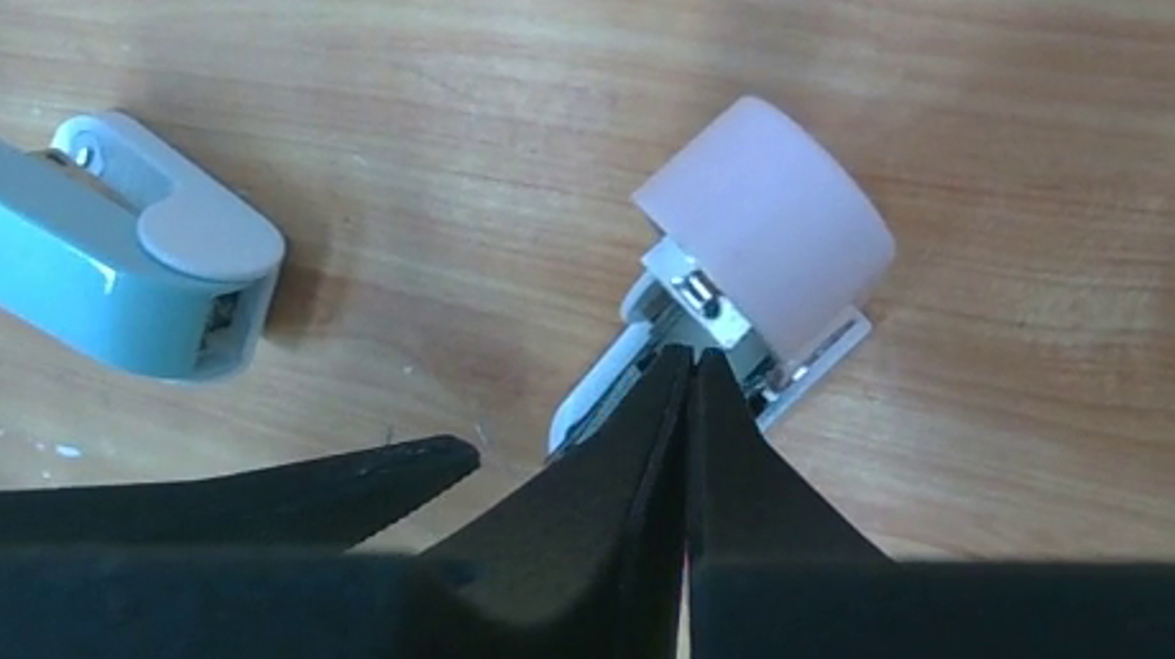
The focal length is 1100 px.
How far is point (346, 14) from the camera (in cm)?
19.9
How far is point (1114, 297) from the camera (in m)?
0.151
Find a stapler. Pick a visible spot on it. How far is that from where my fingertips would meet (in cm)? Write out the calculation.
Where the fingertips would meet: pixel (692, 371), depth ≈ 14.9 cm
Stapler: pixel (88, 231), depth ≈ 19.4 cm
Ahead = object depth − fingertip depth = 19.4 − 14.9 = 4.5 cm
Right of the fingertips ≈ -11.0 cm
Down from the fingertips ≈ -1.9 cm
Distance = √(ahead² + right² + down²) = √(4.5² + (-11.0)² + (-1.9)²) = 12.0 cm
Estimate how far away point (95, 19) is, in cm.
22.8
